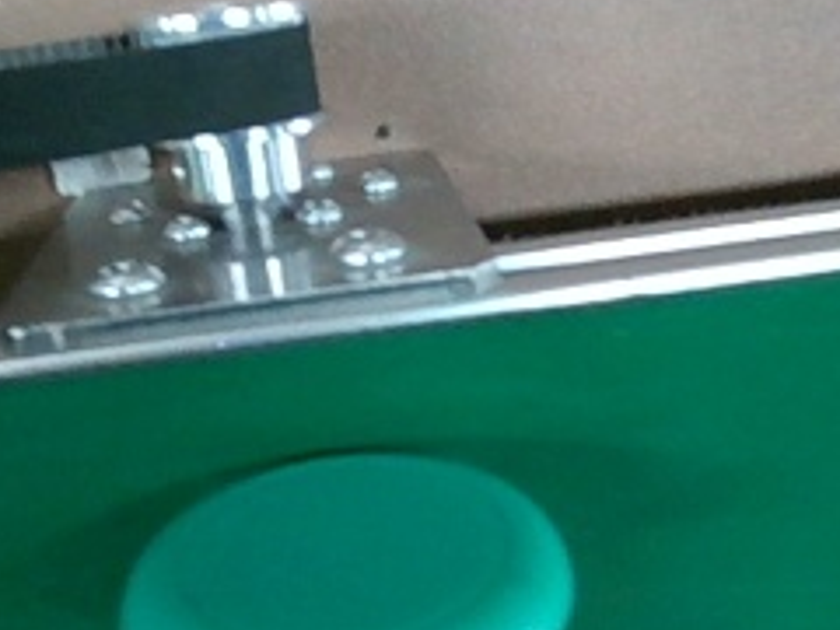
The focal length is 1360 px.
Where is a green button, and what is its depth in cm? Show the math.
Position in the image: (341, 603)
Edge pixels: (124, 605), (568, 605)
Size in the image = 568 - 124 = 444 px
Real size: about 3.8 cm
Depth = focal length * real size / size in the image = 1360 * 3.8 / 444 = 11.6 cm
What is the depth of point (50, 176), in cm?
18.5
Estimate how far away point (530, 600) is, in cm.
11.6
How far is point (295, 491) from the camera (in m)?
0.129
